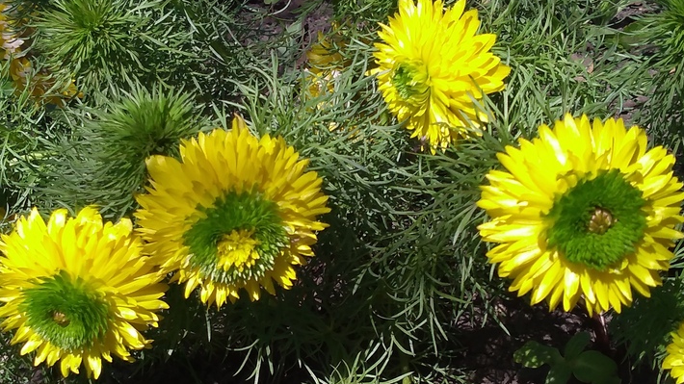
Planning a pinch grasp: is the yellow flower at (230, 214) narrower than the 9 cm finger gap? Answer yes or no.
yes
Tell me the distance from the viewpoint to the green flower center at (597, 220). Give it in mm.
297 mm
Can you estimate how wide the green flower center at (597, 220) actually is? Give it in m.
0.026 m
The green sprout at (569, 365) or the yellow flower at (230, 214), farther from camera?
the green sprout
